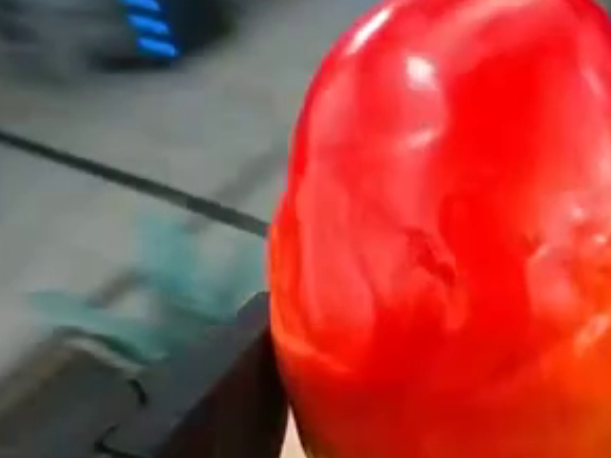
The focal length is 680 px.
hey which is further back, the spot at 185,43 or the spot at 383,265
Answer:
spot at 185,43
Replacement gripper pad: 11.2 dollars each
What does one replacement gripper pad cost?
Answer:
One replacement gripper pad costs 11.2 dollars.
Is the spot at 605,162 or is the spot at 89,158 the farther one from the camera?
Answer:
spot at 89,158
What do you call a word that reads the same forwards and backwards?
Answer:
A palindrome
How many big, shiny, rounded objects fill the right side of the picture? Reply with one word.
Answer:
One
Is the glossy red-orange plastic mango at 483,272 at less than 0.1 m from the camera? True or false?
Answer:
True
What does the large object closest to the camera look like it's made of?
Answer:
It looks like it is made of shiny plastic.
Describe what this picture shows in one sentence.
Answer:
A glossy red-orange, fruit-like object fills the right side up close, with a blurry grey surface, a dark line, a pale teal shape and some blue lights behind it.
